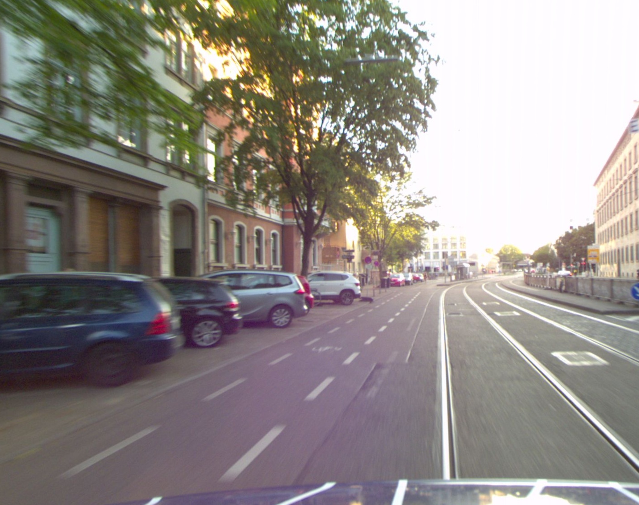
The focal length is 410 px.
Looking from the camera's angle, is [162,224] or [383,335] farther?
[162,224]

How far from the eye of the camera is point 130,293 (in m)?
6.62

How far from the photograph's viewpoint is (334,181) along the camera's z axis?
562 inches

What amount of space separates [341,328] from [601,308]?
975 cm

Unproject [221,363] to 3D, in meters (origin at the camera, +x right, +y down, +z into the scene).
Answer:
(-1.77, 2.17, 8.37)

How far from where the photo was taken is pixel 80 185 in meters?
13.8

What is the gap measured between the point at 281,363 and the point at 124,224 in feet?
32.9

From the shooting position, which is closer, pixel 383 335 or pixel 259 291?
pixel 383 335

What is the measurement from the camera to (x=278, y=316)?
12.1 m

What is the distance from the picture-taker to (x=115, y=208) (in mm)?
15253

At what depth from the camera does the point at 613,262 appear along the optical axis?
215 ft

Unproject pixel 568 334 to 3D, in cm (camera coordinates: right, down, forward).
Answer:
(623, 203, 912)

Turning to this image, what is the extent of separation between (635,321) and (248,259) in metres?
18.5

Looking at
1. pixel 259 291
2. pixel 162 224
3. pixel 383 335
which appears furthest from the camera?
pixel 162 224

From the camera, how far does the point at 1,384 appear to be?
19.7 feet

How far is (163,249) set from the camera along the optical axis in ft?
56.5

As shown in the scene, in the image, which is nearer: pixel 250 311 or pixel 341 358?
pixel 341 358

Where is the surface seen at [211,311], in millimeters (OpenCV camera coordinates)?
(-2094, 1250, 9107)

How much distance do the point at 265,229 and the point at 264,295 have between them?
1427cm

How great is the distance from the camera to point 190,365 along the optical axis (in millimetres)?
8414

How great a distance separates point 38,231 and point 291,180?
7.99 metres

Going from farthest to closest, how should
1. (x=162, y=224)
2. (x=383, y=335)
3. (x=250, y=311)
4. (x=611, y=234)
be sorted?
(x=611, y=234)
(x=162, y=224)
(x=250, y=311)
(x=383, y=335)

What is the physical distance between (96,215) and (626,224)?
62.6 metres
